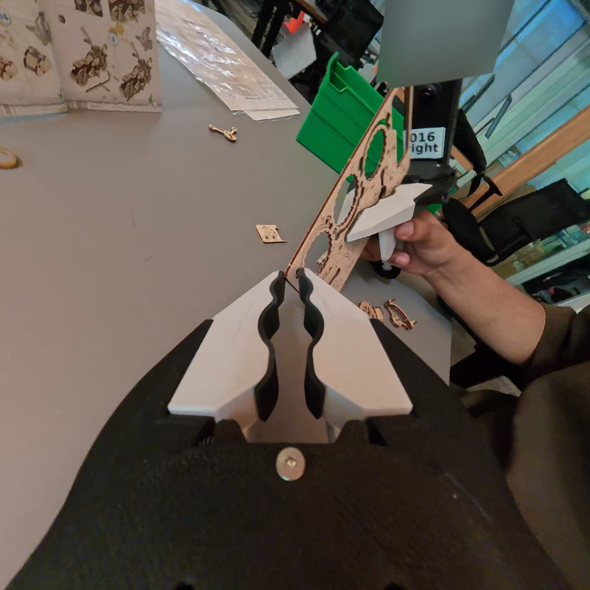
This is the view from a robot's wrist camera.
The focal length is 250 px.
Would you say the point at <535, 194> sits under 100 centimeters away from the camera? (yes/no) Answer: No
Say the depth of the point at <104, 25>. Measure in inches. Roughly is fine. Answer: Maybe 8 inches.
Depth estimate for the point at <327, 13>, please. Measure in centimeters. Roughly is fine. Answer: That's 250 centimeters.
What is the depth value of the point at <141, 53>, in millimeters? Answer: Maybe 223 millimeters.
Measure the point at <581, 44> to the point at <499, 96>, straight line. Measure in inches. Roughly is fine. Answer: 43 inches
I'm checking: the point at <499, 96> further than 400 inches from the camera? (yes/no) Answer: No
